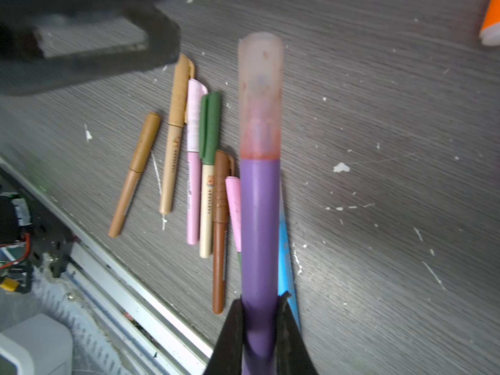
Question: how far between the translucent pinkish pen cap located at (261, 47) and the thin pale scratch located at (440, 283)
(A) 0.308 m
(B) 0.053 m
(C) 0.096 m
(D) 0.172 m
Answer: (D) 0.172 m

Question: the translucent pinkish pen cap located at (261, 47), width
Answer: 0.014 m.

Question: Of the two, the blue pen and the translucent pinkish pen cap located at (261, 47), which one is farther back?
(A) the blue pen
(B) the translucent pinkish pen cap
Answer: (A) the blue pen

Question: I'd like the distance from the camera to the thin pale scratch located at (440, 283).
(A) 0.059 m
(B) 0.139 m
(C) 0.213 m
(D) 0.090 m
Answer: (B) 0.139 m

